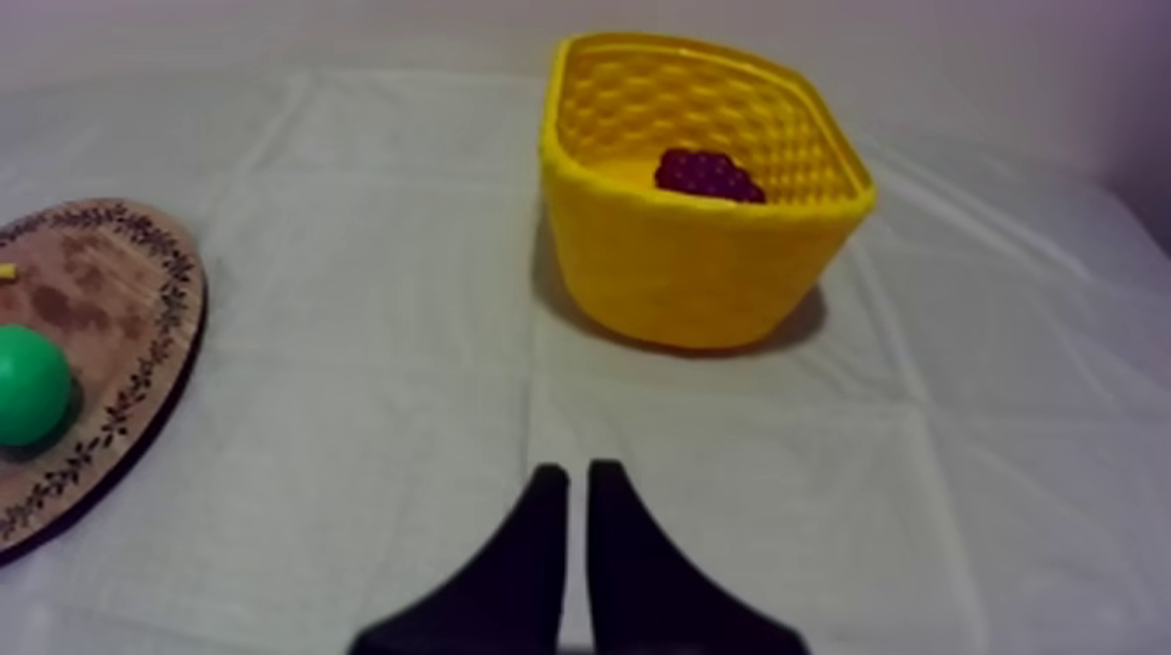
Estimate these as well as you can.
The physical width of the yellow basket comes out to 15.6cm.
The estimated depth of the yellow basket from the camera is 32.4cm.
